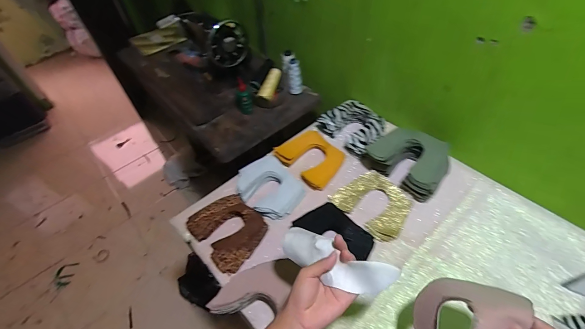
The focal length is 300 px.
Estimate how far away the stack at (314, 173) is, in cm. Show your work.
Edge pixels: (274, 148), (324, 188)
Real size ~ 16.2 cm
Size in pixels = sqrt((324 - 274)**2 + (188 - 148)**2) = 64 px
Distance = focal length * real size / size in pixels = 300 * 16.2 / 64 = 75.9 cm
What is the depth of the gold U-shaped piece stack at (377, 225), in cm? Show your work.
Edge pixels: (338, 188), (398, 235)
Real size ~ 16.9 cm
Size in pixels = sqrt((398 - 338)**2 + (235 - 188)**2) = 76 px
Distance = focal length * real size / size in pixels = 300 * 16.9 / 76 = 66.7 cm
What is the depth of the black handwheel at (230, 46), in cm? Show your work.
Edge pixels: (227, 19), (227, 68)
Real size ~ 14.8 cm
Size in pixels = 68 - 19 = 49 px
Distance = focal length * real size / size in pixels = 300 * 14.8 / 49 = 90.6 cm
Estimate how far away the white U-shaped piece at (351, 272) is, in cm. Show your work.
Edge pixels: (282, 242), (388, 287)
Real size ~ 16.2 cm
Size in pixels = sqrt((388 - 282)**2 + (287 - 242)**2) = 115 px
Distance = focal length * real size / size in pixels = 300 * 16.2 / 115 = 42.3 cm
